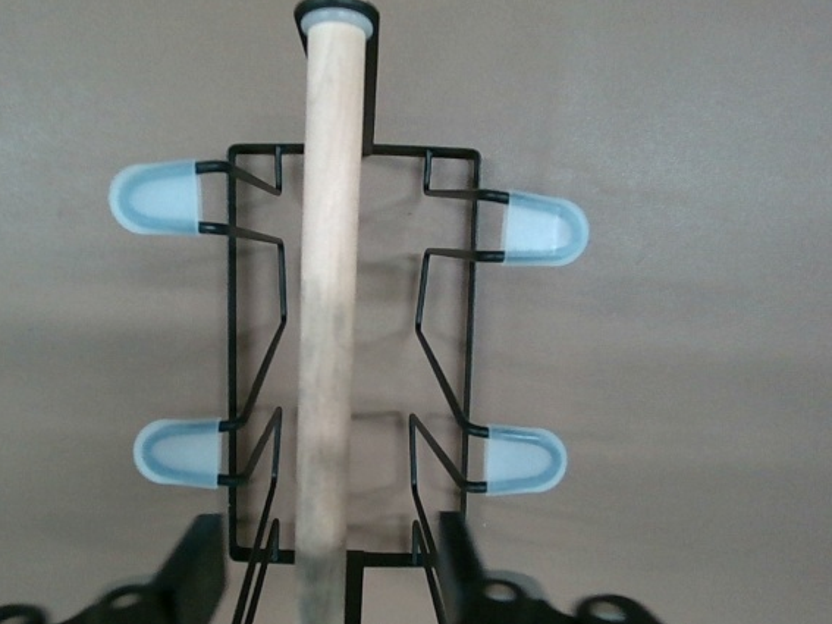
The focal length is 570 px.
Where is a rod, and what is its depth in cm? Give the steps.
Pixel: (335, 44)
Edge pixels: (300, 345), (353, 346)
Apparent size = sqrt((353 - 300)^2 + (346 - 345)^2) = 53 px
Physical size: about 1.3 cm
Distance = focal length * physical size / apparent size = 570 * 1.3 / 53 = 14.0 cm
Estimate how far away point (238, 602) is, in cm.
30.5
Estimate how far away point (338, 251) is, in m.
0.14
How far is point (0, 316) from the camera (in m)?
0.31
